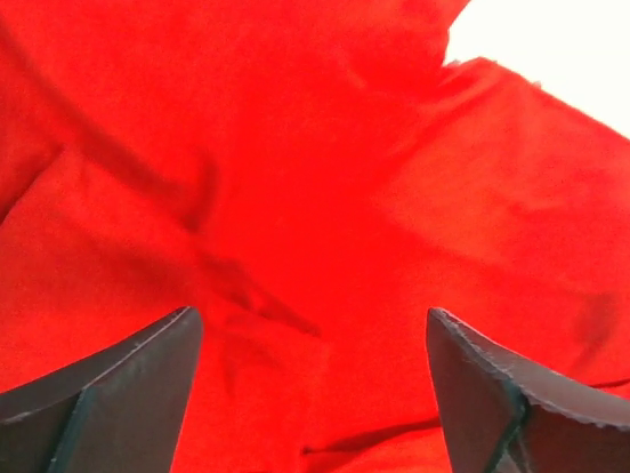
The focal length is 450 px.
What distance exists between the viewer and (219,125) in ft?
0.627

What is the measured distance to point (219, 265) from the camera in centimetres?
20.8

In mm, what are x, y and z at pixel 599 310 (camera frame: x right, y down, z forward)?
(227, 59, 340)

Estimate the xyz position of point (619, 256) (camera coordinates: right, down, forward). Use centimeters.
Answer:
(23.9, 1.6, 33.6)

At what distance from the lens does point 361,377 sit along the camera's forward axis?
25.3 cm

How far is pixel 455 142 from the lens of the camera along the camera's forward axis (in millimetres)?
251

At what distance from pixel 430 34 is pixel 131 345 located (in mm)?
203

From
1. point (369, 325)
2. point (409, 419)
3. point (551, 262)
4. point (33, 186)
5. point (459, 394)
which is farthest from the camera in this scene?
point (551, 262)

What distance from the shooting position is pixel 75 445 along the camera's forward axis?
77mm

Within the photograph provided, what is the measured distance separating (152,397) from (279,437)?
148 mm

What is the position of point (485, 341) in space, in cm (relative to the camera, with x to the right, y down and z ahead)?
(4.3, 2.6, 10.9)

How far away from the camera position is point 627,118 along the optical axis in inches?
12.06

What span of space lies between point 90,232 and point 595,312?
355mm

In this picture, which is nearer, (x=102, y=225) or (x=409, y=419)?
(x=102, y=225)

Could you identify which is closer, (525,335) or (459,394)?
(459,394)

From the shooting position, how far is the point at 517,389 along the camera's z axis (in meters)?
0.080

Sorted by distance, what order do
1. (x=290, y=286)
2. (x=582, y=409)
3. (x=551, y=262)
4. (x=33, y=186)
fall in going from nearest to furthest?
(x=582, y=409) → (x=33, y=186) → (x=290, y=286) → (x=551, y=262)

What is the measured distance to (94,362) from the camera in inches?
3.81

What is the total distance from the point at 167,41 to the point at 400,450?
10.27 inches

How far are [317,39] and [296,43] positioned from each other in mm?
11

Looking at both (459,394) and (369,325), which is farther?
(369,325)

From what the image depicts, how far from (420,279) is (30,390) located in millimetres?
209

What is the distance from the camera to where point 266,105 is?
0.198 metres
